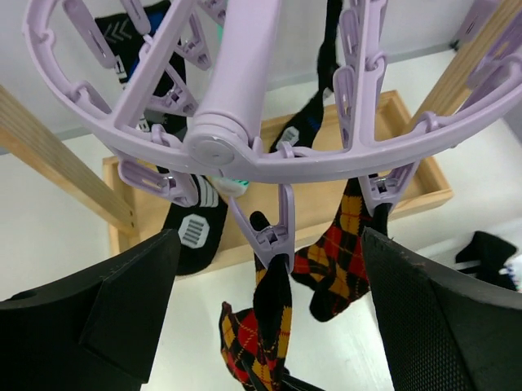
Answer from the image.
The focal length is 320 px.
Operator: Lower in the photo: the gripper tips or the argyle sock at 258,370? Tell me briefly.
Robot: In the photo, the argyle sock at 258,370 appears lower than the gripper tips.
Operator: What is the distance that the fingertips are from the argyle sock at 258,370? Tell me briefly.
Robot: 15.5 centimetres.
